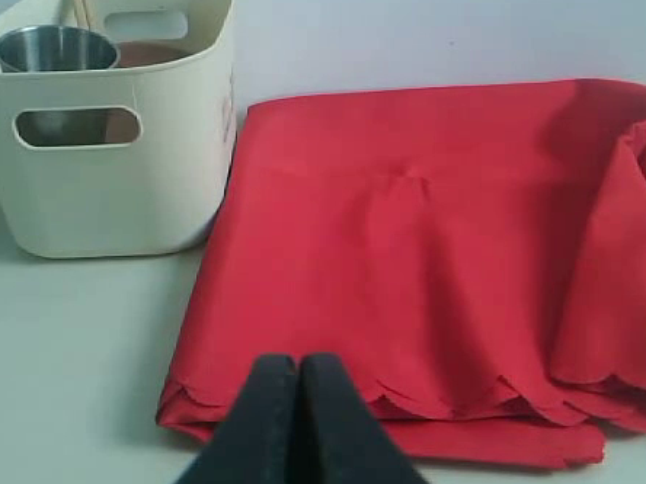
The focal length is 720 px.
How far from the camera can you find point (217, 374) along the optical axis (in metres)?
0.37

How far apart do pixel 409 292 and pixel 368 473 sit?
1.182 feet

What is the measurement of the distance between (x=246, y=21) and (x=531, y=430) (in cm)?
44.6

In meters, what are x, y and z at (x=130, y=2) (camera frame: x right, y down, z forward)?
(-0.174, -0.216, 0.632)

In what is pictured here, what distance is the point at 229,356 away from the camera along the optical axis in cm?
38.0

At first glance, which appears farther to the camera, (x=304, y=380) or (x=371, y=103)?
(x=371, y=103)

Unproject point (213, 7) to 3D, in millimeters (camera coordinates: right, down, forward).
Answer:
(-97, -208, 625)

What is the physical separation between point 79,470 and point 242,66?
16.78 inches

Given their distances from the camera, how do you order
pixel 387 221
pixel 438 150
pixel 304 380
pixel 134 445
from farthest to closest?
pixel 438 150 > pixel 387 221 > pixel 134 445 > pixel 304 380

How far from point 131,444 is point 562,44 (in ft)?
1.65

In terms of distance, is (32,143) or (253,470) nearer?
(253,470)

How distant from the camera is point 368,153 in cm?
59.8

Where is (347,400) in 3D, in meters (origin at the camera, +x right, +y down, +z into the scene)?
(0.003, 0.022, 0.099)

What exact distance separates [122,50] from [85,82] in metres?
0.24

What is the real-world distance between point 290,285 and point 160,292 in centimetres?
9.1

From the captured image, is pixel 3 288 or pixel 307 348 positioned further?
pixel 3 288

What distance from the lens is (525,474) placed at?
34.7cm

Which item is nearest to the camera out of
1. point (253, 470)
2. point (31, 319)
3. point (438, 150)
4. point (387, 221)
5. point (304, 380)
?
point (253, 470)

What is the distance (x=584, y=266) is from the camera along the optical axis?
43.4cm

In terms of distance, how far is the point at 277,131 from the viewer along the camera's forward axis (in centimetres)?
61.3

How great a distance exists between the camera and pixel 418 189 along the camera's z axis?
550mm

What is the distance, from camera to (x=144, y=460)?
0.35 meters

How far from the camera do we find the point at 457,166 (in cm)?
58.0
